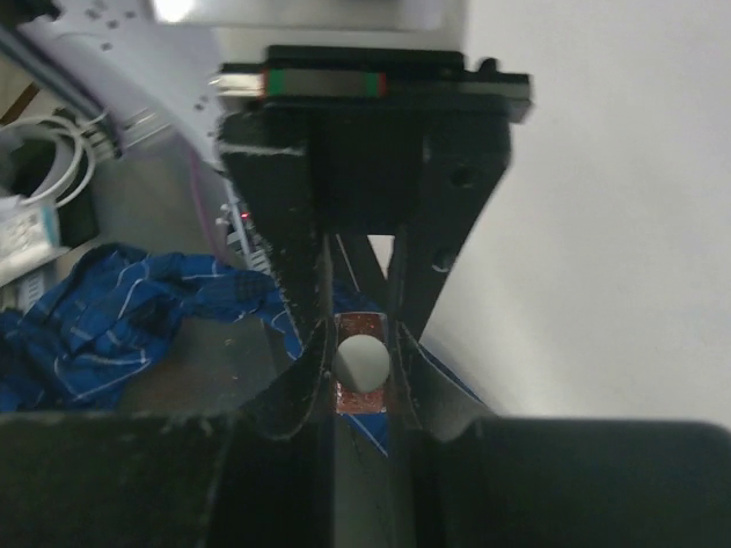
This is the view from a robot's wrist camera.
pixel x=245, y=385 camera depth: 0.55 meters
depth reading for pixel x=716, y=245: 0.46 meters
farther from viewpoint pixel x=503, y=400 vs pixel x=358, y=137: Pixel x=503, y=400
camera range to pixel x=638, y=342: 0.45 meters
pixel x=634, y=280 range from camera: 0.47 meters
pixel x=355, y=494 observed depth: 0.47 meters
